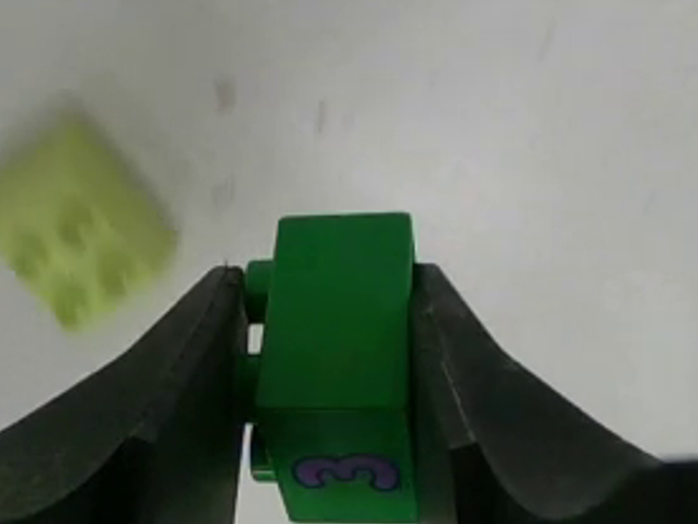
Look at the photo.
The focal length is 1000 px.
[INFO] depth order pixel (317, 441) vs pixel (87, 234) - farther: Pixel (87, 234).
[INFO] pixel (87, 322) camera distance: 25.2 cm.
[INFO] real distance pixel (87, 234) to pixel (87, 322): 2.4 cm.
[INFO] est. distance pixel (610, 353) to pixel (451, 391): 17.7 cm.
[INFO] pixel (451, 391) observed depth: 9.6 cm.
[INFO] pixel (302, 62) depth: 23.4 cm.
